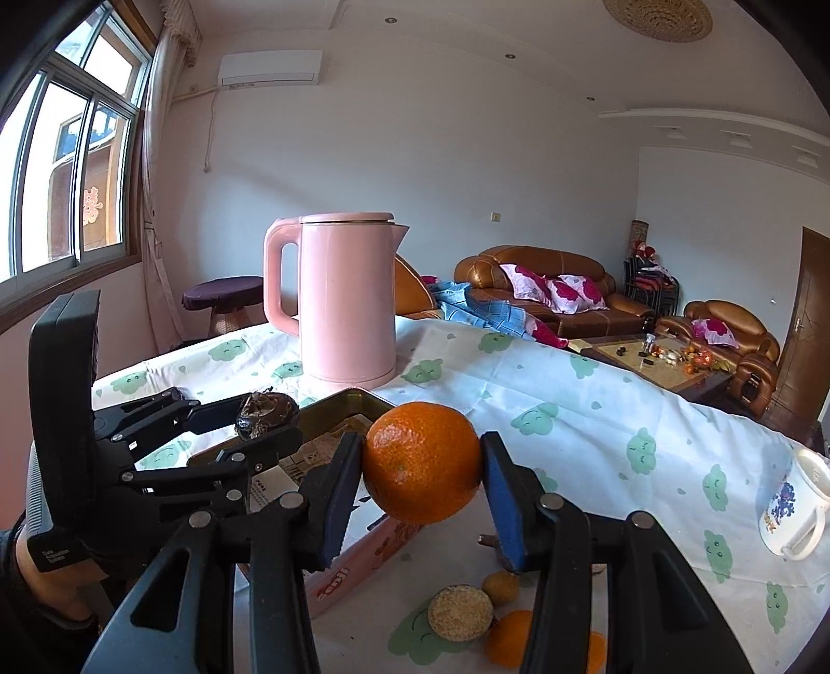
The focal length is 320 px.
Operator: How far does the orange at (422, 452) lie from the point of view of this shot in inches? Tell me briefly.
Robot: Its depth is about 4.1 inches.
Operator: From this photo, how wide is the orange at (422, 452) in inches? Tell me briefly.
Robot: Probably around 1.7 inches.
